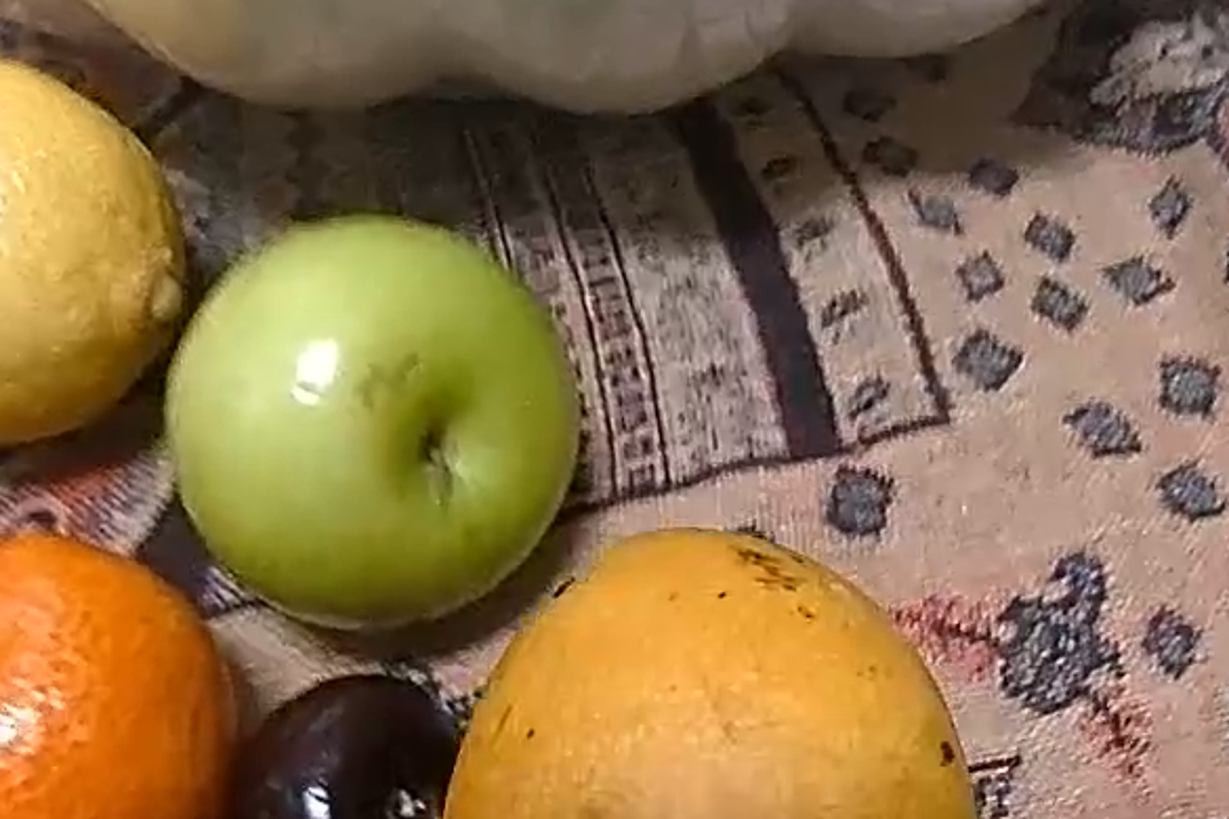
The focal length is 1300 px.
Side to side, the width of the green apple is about 0.047 metres.
